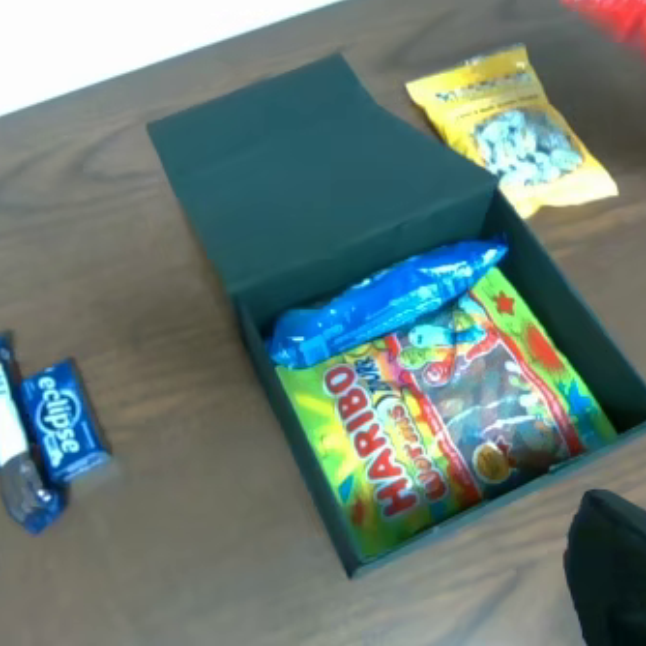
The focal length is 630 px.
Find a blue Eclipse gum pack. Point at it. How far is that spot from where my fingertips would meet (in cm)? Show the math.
Where the fingertips would meet: at (267, 521), depth: about 9.5 cm
Blue Eclipse gum pack: at (57, 401), depth: about 43.8 cm
Ahead = object depth - fingertip depth = 43.8 - 9.5 = 34.3 cm
Right of the fingertips: about -15.0 cm
Down from the fingertips: about 3.8 cm
Total distance = sqrt(ahead^2 + right^2 + down^2) = sqrt(34.3^2 + (-15.0)^2 + 3.8^2) = 37.6 cm
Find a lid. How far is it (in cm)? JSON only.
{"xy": [304, 173], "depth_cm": 50.7}
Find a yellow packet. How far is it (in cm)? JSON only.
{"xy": [494, 117], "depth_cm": 52.2}
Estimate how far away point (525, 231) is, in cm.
41.6
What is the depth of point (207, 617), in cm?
38.9
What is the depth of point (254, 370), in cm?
46.3
